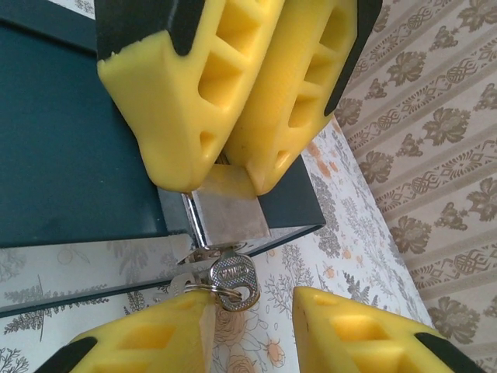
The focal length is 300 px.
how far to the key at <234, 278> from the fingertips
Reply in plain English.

Estimated at 0.6 inches.

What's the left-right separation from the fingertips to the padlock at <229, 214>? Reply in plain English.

Something like 0.3 inches left.

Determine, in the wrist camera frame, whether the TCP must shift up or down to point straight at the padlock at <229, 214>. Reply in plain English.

That's a move up.

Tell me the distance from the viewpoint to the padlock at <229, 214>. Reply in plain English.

It's 3.3 inches away.

